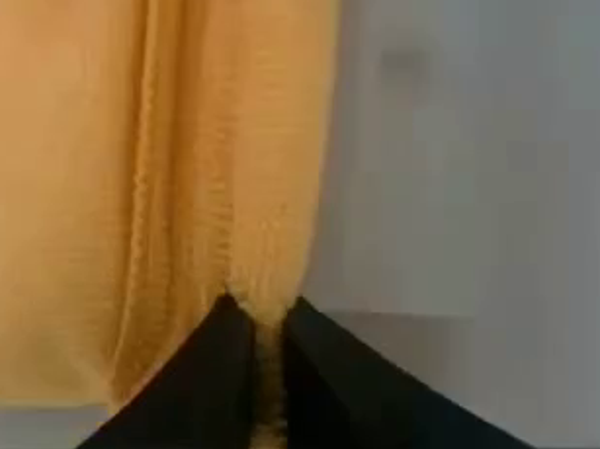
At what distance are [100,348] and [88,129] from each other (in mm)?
39

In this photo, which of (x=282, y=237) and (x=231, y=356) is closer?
(x=231, y=356)

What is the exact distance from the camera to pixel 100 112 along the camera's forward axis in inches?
4.25

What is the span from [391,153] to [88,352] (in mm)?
64

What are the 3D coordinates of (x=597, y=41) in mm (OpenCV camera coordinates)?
(47, -30, 110)

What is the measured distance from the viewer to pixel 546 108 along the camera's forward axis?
11.0 centimetres

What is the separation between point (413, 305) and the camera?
0.367 ft

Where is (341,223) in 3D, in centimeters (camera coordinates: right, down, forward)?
(0.6, 0.0, 11.1)

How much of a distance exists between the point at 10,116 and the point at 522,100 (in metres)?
0.088

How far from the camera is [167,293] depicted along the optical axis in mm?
111

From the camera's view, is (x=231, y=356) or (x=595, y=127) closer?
(x=231, y=356)

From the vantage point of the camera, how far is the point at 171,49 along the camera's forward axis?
4.30 inches

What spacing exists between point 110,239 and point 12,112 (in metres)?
0.029

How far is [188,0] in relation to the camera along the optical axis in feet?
0.362

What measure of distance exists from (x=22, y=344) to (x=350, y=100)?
7.3 centimetres

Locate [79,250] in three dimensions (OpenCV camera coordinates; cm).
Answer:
(-3.9, 0.5, 10.8)

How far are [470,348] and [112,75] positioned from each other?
77 millimetres

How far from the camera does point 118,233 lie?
0.109 m

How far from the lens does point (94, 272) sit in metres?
0.109

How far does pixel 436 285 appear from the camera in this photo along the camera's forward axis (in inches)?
4.39

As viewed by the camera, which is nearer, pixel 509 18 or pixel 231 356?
pixel 231 356
